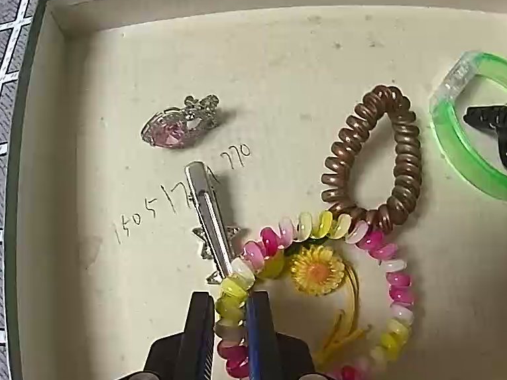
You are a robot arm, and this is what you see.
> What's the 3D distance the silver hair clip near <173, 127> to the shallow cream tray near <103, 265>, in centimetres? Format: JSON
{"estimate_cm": 6.0}
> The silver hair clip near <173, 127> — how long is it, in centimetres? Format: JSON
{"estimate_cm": 3.2}
